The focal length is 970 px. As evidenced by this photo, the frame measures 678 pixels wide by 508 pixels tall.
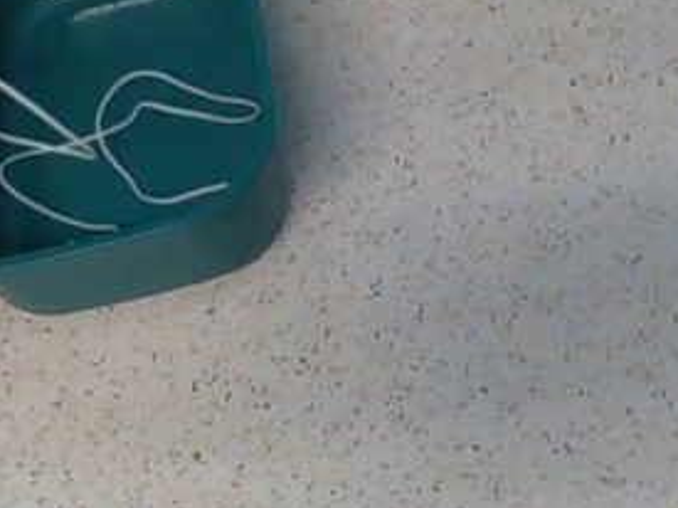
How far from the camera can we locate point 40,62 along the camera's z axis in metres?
0.535

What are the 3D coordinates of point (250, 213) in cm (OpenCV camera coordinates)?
(-3.7, -1.7, 40.2)

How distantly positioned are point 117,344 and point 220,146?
4.36 inches

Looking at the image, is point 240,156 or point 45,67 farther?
point 45,67

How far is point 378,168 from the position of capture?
45.8 cm

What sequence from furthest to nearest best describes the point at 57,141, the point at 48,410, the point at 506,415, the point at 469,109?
the point at 57,141, the point at 469,109, the point at 48,410, the point at 506,415

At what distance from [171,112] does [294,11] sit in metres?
0.090

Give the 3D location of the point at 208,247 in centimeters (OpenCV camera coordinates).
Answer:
(-5.4, -0.3, 40.5)

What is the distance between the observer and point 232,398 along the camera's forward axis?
40.8 cm

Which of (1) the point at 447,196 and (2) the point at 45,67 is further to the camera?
(2) the point at 45,67

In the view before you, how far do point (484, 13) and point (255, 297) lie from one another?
194mm

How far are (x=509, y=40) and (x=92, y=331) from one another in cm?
24.8

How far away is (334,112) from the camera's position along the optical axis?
482mm

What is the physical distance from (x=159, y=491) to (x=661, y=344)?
0.211m

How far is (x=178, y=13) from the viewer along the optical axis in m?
0.536

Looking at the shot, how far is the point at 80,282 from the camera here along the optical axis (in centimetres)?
40.6

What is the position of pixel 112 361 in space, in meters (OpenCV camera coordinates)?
(-0.100, 0.047, 0.429)

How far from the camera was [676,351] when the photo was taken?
0.382 metres

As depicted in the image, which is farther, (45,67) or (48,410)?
(45,67)

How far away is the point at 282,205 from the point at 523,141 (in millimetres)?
117

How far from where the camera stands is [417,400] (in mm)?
392

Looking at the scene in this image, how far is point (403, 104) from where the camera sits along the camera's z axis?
477 millimetres

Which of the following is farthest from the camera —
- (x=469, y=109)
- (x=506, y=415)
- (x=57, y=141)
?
(x=57, y=141)
